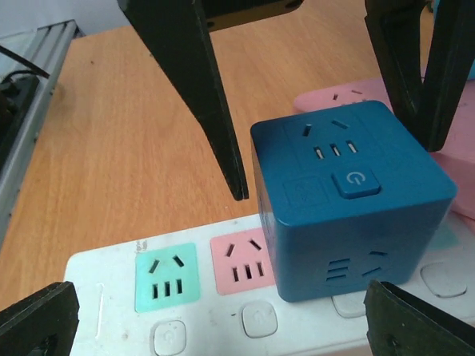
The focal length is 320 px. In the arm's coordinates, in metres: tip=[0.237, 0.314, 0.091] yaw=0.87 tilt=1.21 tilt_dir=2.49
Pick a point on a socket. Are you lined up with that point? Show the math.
Socket: at (241, 265)
Where the gripper would land if it went straight down: (236, 352)
Error right in the image ~ 0.004 m
Error up in the image ~ 0.042 m
Image right, in the arm's axes = (cos(yaw), sin(yaw)) = (cos(0.87), sin(0.87)) = (0.645, 0.764)
Image up, in the arm's axes = (-sin(yaw), cos(yaw)) = (-0.764, 0.645)
Move = error right * image right + error up * image up = 0.004 * (0.645, 0.764) + 0.042 * (-0.764, 0.645) = (-0.030, 0.030) m
Goal = tip + move = (0.237, 0.314) + (-0.030, 0.030) = (0.207, 0.344) m
Length of the move = sqrt((-0.030)**2 + 0.030**2) = 0.042 m
Lined up (within 0.02 m)? 0.042 >= 0.02, so no
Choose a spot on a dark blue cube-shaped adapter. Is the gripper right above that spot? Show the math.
Dark blue cube-shaped adapter: at (356, 199)
Where the gripper would land if it went straight down: (236, 352)
Error right in the image ~ 0.046 m
Error up in the image ~ 0.027 m
Image right, in the arm's axes = (cos(yaw), sin(yaw)) = (cos(0.87), sin(0.87)) = (0.645, 0.764)
Image up, in the arm's axes = (-sin(yaw), cos(yaw)) = (-0.764, 0.645)
Move = error right * image right + error up * image up = 0.046 * (0.645, 0.764) + 0.027 * (-0.764, 0.645) = (0.009, 0.053) m
Goal = tip + move = (0.237, 0.314) + (0.009, 0.053) = (0.246, 0.367) m
Length of the move = sqrt(0.009**2 + 0.053**2) = 0.054 m
Lined up (within 0.02 m)? 0.054 >= 0.02, so no
